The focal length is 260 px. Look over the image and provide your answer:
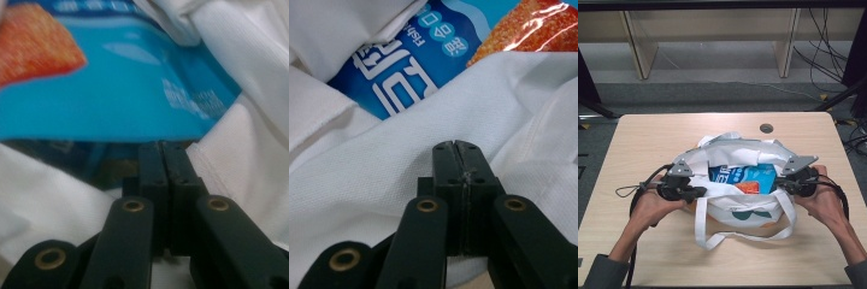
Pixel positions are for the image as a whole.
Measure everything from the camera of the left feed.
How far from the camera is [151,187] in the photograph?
7.7cm

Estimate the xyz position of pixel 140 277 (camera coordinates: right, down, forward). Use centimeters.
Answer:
(-0.1, 2.5, 4.8)

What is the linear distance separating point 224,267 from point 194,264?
0.02 metres

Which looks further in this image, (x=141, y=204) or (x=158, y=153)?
(x=158, y=153)

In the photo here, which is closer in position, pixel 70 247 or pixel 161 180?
pixel 70 247

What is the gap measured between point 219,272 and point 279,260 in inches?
0.53

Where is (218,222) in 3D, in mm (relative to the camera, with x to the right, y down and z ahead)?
(18, 19, 64)

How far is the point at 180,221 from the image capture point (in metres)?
0.08

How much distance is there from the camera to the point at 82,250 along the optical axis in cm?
5.9

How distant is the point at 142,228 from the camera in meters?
0.06

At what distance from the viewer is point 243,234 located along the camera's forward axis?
6.0 cm

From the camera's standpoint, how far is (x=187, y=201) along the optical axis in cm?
7.8

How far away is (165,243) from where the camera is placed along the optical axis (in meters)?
0.08

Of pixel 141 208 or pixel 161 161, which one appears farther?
pixel 161 161

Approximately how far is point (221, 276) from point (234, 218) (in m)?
0.01

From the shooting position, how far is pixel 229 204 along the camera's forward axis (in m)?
0.07

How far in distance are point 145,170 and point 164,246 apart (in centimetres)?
2.4
